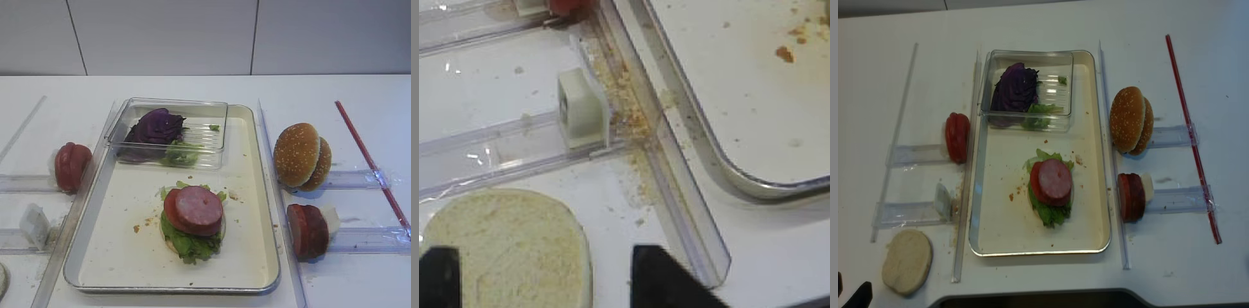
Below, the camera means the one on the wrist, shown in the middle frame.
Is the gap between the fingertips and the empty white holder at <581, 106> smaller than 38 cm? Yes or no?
Yes.

